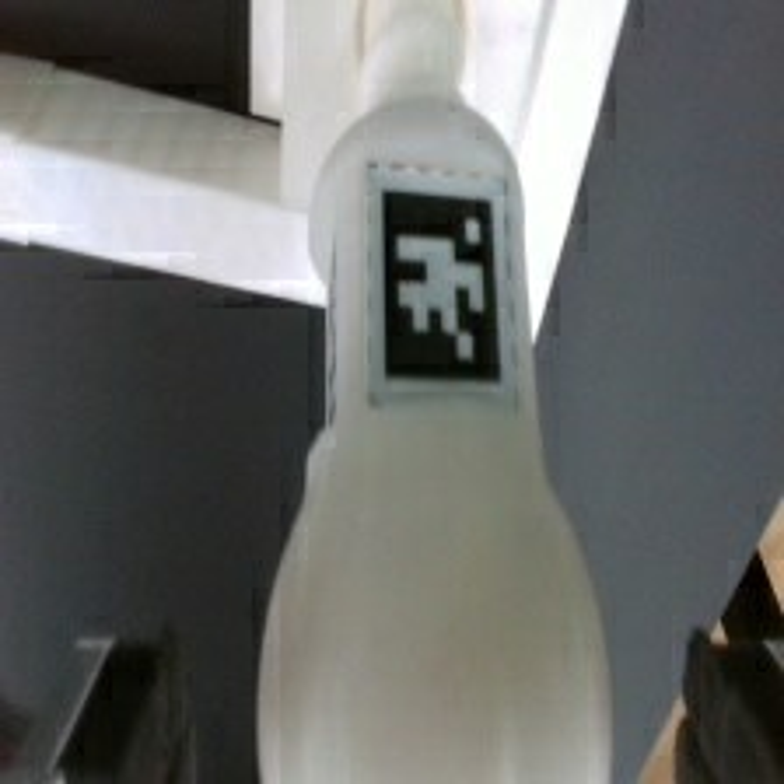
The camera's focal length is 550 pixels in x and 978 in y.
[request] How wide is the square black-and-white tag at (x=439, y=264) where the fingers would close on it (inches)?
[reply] about 0.9 in
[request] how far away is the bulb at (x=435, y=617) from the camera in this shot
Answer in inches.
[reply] about 2.9 in
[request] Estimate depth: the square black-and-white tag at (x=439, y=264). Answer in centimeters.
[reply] about 9.5 cm
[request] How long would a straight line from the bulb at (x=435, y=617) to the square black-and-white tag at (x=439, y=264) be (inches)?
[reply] about 1.4 in
